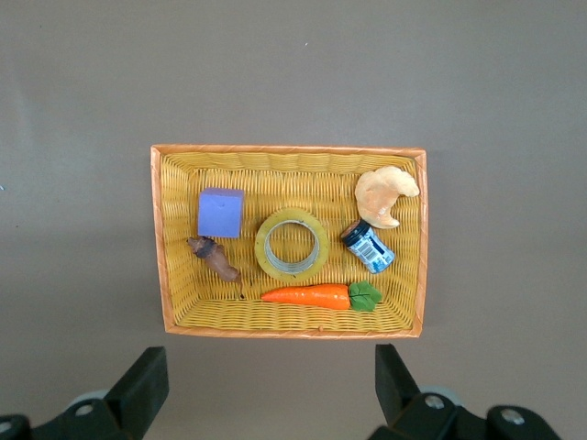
How far the fingers are from the purple block? About 14.5 in
Determine the left-right offset of the carrot near 323,295 from the fingertips. Right by 2.3 in
Distance from the end of the fingers to the tape, please. About 15.2 in
